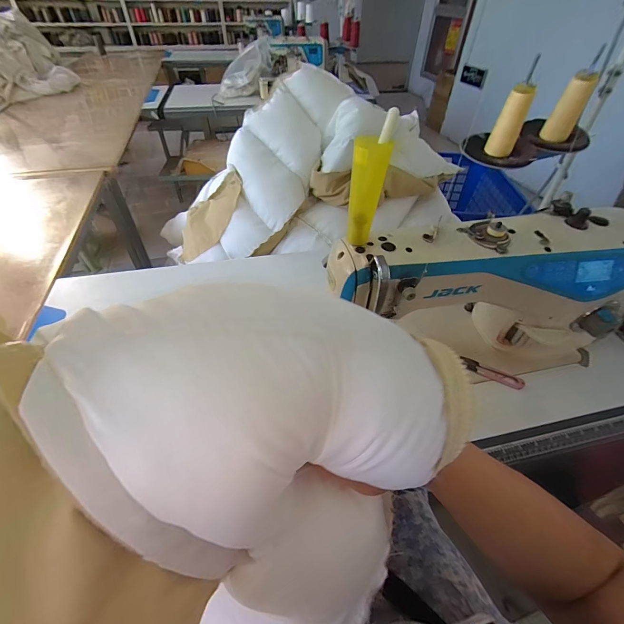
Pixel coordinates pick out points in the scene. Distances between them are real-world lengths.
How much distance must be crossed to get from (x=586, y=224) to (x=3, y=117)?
2.145 meters

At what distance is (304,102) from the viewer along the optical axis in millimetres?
714

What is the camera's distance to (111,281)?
0.668m

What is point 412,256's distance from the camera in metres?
0.375

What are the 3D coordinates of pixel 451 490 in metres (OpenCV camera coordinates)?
(0.104, 0.133, 0.236)

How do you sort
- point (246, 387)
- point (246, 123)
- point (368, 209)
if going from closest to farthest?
point (246, 387) → point (368, 209) → point (246, 123)

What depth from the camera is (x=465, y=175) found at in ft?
6.506

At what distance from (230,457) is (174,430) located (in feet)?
0.066

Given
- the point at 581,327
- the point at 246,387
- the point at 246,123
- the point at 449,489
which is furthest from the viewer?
the point at 246,123

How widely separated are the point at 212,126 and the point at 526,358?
6.335ft

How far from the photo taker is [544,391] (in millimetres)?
482

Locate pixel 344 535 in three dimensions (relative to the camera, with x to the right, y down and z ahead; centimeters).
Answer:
(1.9, 13.0, 18.4)

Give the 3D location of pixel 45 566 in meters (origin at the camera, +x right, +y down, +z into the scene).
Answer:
(-0.082, 0.079, 0.098)

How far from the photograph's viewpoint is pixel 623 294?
0.588 metres

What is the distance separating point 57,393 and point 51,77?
223.9cm

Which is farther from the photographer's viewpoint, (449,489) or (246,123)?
(246,123)

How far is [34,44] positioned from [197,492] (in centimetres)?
255.3

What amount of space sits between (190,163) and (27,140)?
793mm

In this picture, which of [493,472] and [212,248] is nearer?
[493,472]

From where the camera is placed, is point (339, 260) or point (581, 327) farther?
point (581, 327)

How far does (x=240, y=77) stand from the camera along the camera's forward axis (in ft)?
5.082

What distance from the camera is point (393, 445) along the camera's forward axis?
14.2 cm

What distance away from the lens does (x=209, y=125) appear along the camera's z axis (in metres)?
1.801
